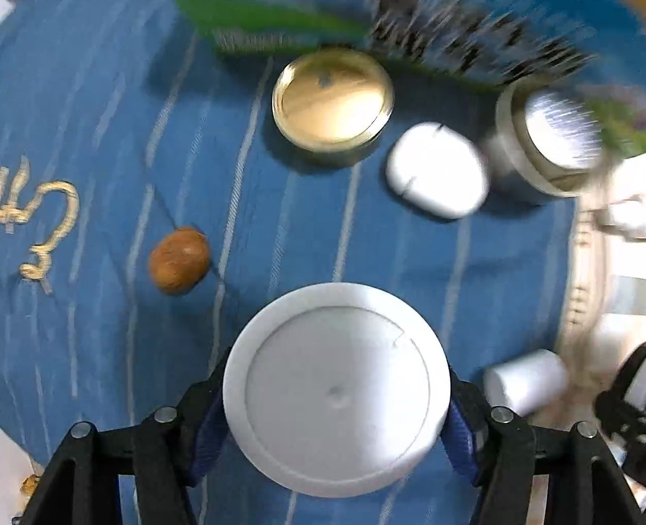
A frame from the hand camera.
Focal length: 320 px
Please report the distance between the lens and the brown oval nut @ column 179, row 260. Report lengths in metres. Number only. 0.193
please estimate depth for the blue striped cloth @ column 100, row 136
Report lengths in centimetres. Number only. 22.2
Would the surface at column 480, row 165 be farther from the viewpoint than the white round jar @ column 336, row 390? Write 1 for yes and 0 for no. 1
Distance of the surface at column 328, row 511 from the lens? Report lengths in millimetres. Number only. 197
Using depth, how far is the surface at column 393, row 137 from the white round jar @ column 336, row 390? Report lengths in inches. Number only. 6.9
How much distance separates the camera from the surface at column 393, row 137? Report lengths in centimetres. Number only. 20.1
